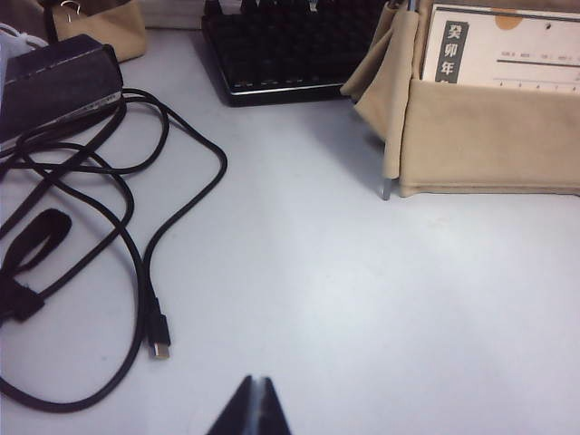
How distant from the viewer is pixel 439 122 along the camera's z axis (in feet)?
0.958

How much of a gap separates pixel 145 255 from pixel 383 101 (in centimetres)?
19.0

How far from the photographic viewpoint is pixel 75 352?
20.1cm

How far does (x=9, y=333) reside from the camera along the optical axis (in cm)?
20.2

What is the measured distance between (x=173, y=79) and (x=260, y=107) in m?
0.092

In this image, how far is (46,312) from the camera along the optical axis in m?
0.213

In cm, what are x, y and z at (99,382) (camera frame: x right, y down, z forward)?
(-9.3, 7.7, 19.3)

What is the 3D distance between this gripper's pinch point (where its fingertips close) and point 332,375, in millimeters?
125

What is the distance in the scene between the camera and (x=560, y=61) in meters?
0.289

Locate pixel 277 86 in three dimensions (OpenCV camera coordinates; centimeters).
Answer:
(-1.8, -11.8, 36.9)

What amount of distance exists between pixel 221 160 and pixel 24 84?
5.47 inches

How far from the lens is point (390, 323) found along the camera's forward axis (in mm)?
235

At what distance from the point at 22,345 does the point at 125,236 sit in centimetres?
7.6

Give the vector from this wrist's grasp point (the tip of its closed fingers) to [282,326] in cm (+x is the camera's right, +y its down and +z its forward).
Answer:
(0.1, 2.1, 13.0)

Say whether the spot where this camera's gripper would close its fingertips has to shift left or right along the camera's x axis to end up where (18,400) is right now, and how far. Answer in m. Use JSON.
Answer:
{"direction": "left", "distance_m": 0.114}

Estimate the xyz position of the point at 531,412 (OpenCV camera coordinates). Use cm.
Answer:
(11.8, 9.8, 20.8)

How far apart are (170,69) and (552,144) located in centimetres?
34.3

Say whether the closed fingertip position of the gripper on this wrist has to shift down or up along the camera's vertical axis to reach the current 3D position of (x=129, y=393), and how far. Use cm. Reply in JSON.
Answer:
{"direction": "down", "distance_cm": 4.4}

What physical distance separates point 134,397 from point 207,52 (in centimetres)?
36.0

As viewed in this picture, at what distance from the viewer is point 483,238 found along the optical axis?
11.51 inches

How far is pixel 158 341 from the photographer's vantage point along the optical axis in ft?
0.677

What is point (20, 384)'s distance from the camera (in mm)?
187

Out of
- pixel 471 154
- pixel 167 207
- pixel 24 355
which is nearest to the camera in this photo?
pixel 24 355

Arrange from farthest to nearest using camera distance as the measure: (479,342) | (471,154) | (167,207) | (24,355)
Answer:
(471,154)
(167,207)
(479,342)
(24,355)

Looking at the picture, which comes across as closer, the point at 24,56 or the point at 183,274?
the point at 183,274

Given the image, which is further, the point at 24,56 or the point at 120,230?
the point at 24,56

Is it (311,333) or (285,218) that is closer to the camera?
(311,333)
